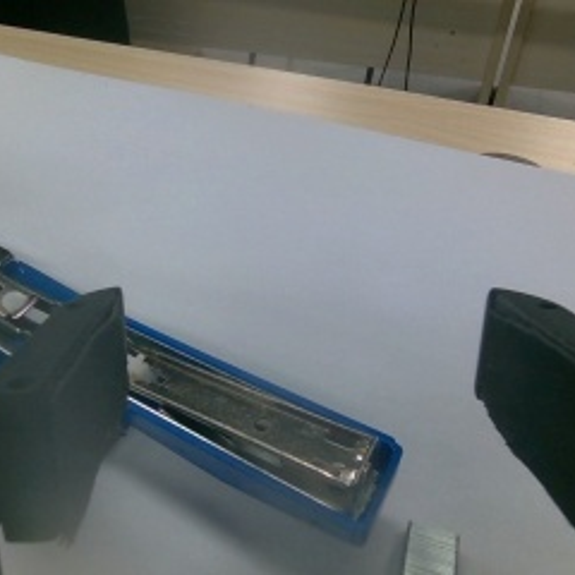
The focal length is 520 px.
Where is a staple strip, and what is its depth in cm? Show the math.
Position in the image: (432, 552)
Endpoints: (403, 547), (455, 550)
Apparent span = sqrt((455 - 403)^2 + (550 - 547)^2) = 52 px
True span: about 1.3 cm
Depth = focal length * true span / apparent span = 520 * 1.3 / 52 = 13.0 cm
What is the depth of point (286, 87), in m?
0.394
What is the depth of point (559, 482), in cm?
7.6
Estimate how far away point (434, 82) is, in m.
1.335
